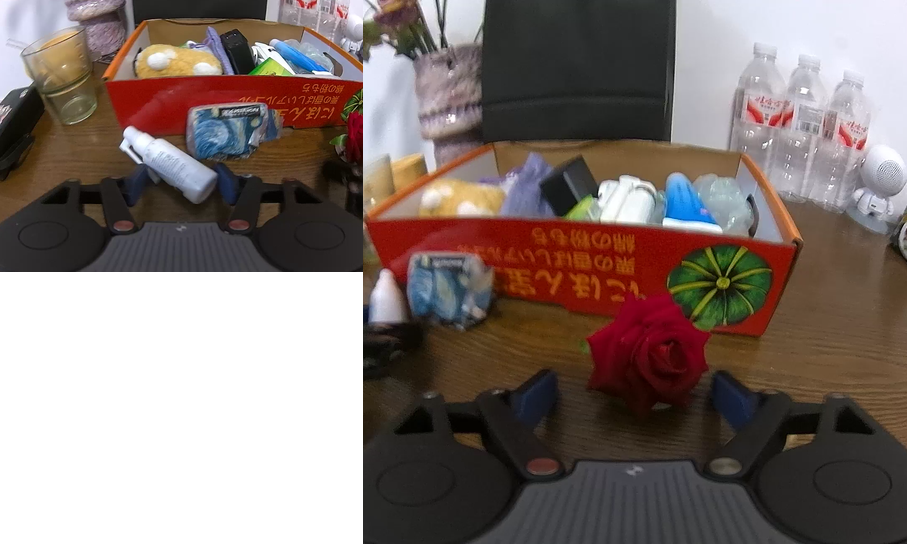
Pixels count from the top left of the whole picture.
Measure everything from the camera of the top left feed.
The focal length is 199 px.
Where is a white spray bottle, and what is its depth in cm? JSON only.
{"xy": [169, 163], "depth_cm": 14.6}
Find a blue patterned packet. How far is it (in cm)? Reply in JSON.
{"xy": [230, 131], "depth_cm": 16.1}
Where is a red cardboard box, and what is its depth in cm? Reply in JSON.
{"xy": [228, 89], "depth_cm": 15.7}
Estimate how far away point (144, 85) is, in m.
0.154
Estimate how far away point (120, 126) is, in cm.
18.9
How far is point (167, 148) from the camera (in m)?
0.156
